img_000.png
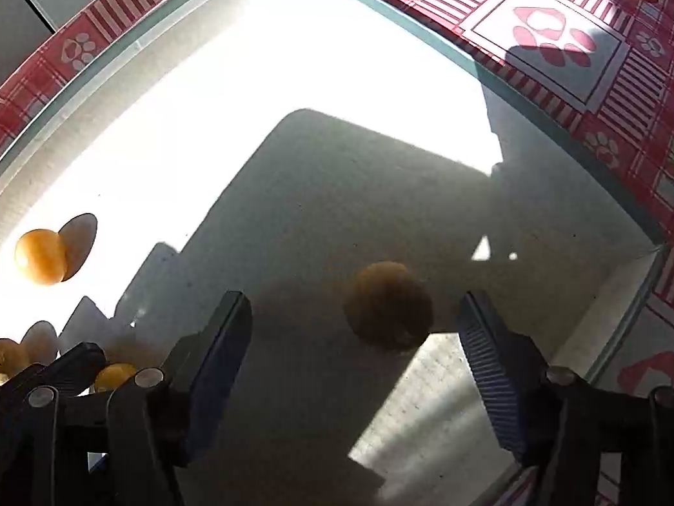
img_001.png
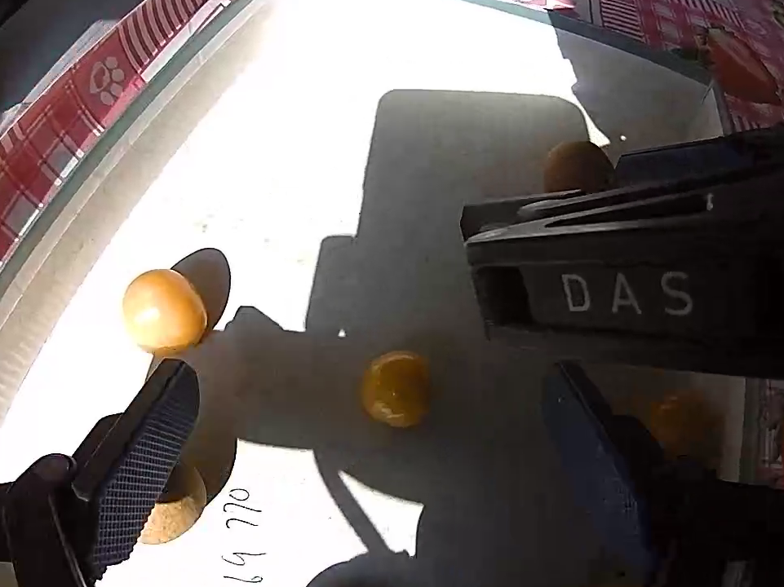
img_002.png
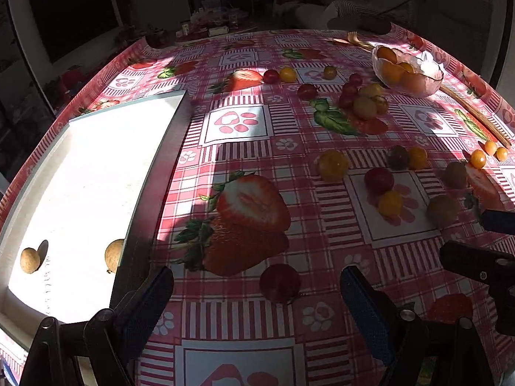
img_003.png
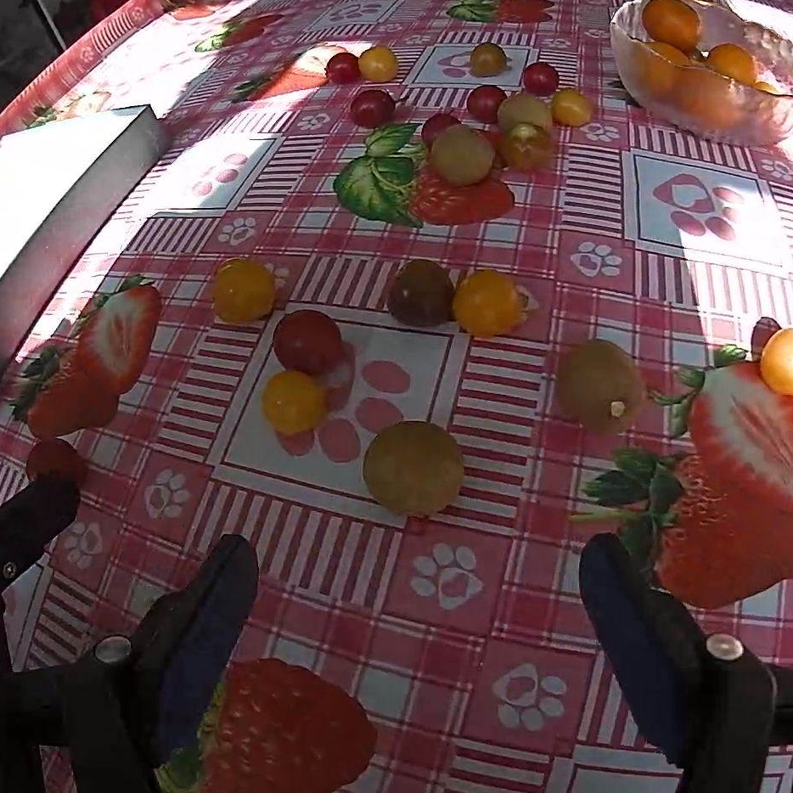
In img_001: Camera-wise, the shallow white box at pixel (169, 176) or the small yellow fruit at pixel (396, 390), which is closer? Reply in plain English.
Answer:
The small yellow fruit is closer.
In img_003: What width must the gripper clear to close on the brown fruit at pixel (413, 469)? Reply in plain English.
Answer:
Best guess: 2.6 centimeters.
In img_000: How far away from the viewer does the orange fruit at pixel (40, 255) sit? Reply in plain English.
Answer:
That's 11.9 centimeters.
